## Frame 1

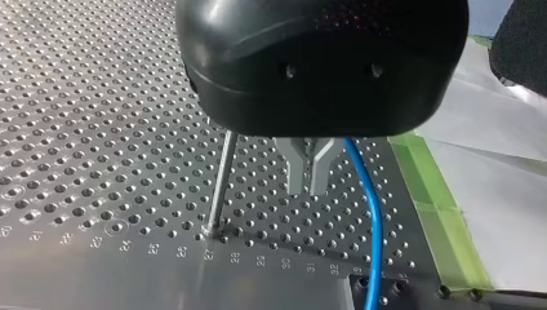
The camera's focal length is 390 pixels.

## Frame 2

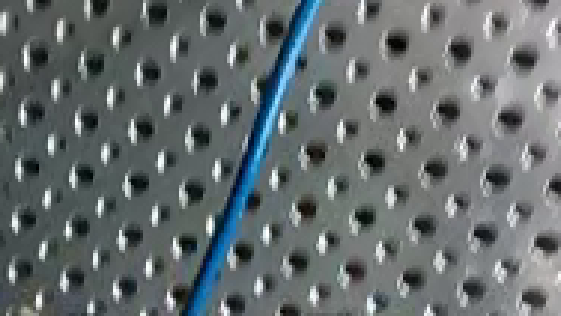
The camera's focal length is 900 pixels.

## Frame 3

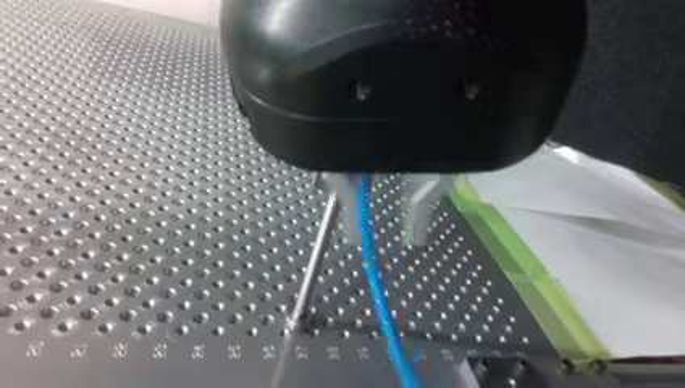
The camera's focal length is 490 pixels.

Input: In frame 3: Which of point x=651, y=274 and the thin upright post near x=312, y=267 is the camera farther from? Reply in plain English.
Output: Looking at point x=651, y=274 and the thin upright post near x=312, y=267, the one further back is point x=651, y=274.
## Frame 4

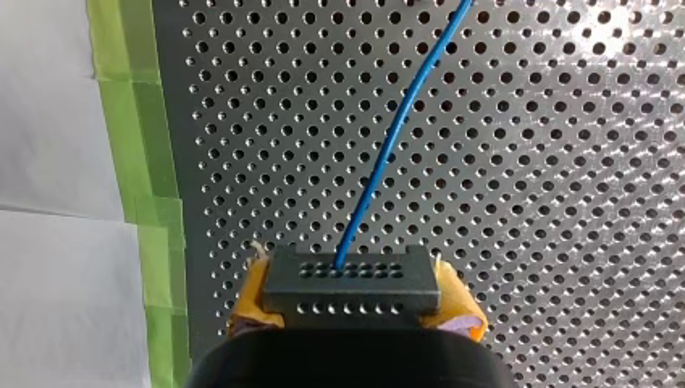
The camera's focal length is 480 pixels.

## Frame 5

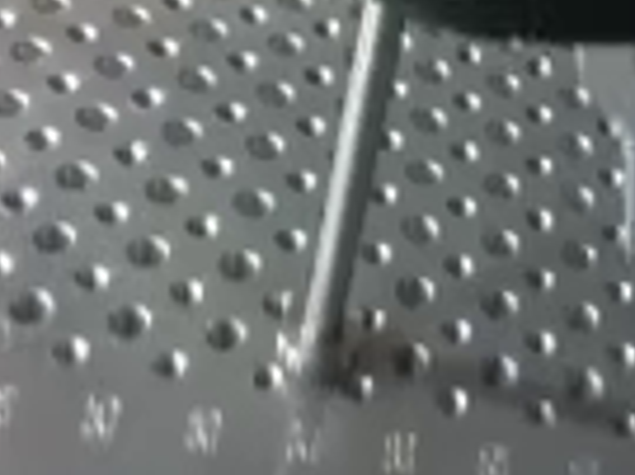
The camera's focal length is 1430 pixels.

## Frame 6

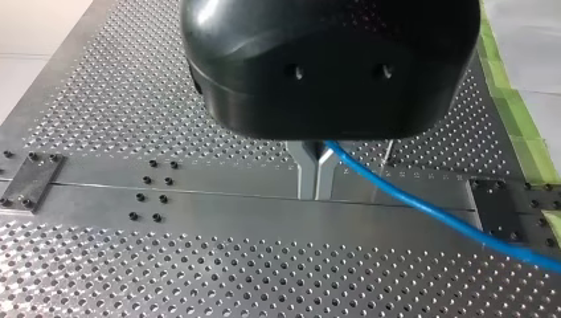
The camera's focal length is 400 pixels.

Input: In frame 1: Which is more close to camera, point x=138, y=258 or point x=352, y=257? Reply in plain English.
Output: Weighing point x=138, y=258 against point x=352, y=257 for camera distance, the nearer is point x=138, y=258.
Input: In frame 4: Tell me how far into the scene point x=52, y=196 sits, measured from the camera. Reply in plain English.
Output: The depth of point x=52, y=196 is 41.8cm.
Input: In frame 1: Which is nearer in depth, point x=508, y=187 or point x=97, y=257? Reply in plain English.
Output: Depth-wise, of point x=508, y=187 and point x=97, y=257, the nearer is point x=97, y=257.
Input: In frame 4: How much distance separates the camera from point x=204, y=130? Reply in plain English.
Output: The estimated depth of point x=204, y=130 from the camera is 38.2cm.
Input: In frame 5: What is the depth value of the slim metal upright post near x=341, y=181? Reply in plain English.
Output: Seen from the camera, the slim metal upright post near x=341, y=181 lies at a depth of 28.2cm.
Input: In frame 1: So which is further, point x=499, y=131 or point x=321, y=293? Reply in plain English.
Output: From the camera's viewpoint, the farther of point x=499, y=131 and point x=321, y=293 is point x=499, y=131.
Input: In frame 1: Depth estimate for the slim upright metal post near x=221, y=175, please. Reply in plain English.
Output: The slim upright metal post near x=221, y=175 is at a depth of 27.1cm.
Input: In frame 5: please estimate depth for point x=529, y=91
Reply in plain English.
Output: The camera is separated from point x=529, y=91 by 39.0cm.
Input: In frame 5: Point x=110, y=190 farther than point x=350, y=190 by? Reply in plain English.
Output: The front-to-back separation from point x=350, y=190 back to point x=110, y=190 is 6.3cm.
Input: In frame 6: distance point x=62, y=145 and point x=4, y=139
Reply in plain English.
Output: A string stretched from point x=62, y=145 to point x=4, y=139 would measure 9.1cm.
